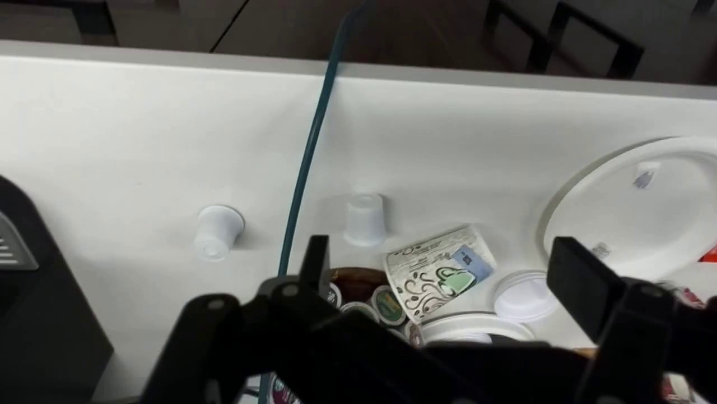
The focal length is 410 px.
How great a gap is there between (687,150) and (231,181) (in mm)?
475

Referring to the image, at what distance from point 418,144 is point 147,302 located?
0.43m

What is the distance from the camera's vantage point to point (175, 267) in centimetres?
52.3

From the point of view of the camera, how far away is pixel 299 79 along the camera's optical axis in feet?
1.22

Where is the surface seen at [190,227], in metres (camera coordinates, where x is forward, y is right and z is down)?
(0.480, -0.199, 0.028)

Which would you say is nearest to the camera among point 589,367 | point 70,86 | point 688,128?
point 589,367

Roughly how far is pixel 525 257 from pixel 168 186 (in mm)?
438

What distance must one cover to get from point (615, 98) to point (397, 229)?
259 mm

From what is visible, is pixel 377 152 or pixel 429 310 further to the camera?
pixel 429 310

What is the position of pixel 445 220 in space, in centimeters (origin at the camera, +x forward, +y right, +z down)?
(48.5, 9.9, 2.0)

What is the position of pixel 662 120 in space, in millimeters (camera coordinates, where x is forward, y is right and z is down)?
(412, 302, -83)

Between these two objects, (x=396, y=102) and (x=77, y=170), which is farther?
(x=77, y=170)

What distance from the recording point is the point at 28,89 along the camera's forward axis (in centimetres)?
37.0

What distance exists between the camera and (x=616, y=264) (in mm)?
545

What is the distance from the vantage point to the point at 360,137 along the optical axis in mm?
411

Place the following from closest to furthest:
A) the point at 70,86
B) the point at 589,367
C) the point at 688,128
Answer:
1. the point at 589,367
2. the point at 70,86
3. the point at 688,128

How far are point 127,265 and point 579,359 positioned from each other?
55.0 cm

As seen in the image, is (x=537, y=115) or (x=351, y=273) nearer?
(x=537, y=115)

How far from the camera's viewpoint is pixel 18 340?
445 millimetres

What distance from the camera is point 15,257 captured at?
455 millimetres

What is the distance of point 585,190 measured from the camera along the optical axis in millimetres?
452

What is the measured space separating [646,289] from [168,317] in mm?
610

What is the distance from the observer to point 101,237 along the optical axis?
0.49m
